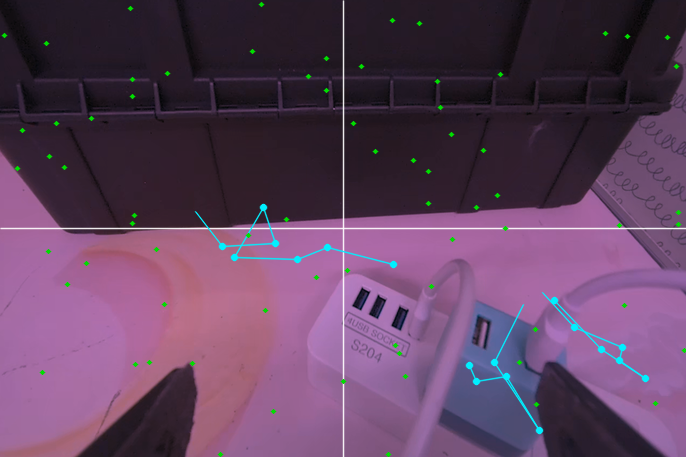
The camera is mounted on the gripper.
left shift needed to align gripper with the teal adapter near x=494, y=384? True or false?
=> False
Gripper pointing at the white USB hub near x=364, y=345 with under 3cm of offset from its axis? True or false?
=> False
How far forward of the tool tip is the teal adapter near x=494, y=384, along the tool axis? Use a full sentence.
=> To be level with the teal adapter near x=494, y=384, the gripper must still advance 1.9cm.
